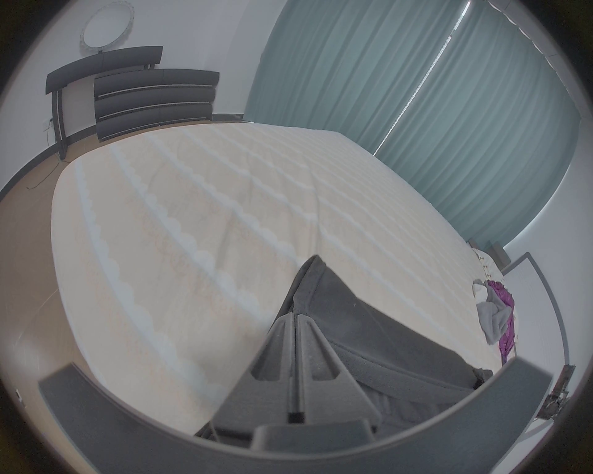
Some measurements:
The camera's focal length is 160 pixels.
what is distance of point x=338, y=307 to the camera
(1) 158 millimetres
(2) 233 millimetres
(1) 158 millimetres
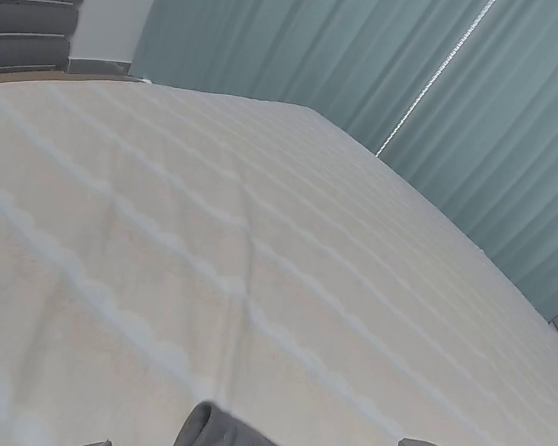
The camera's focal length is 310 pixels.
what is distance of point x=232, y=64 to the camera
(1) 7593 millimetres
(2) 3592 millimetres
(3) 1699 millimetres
(3) 1699 millimetres
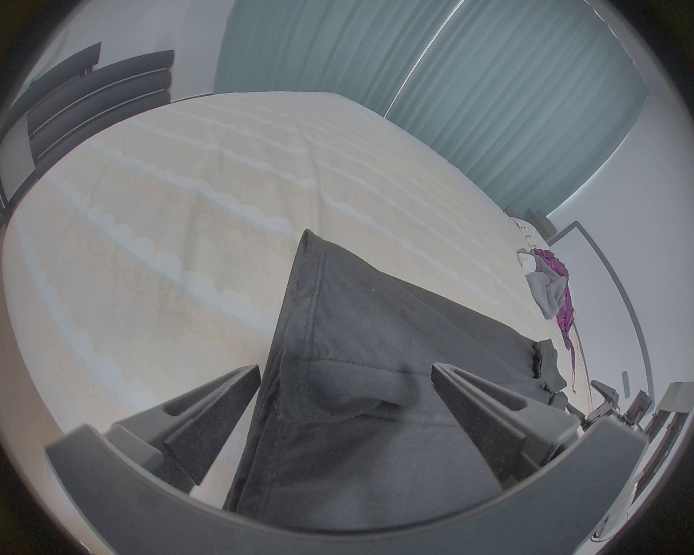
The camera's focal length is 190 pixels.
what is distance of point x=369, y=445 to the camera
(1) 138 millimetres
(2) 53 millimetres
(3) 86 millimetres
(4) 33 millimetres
(3) 86 millimetres
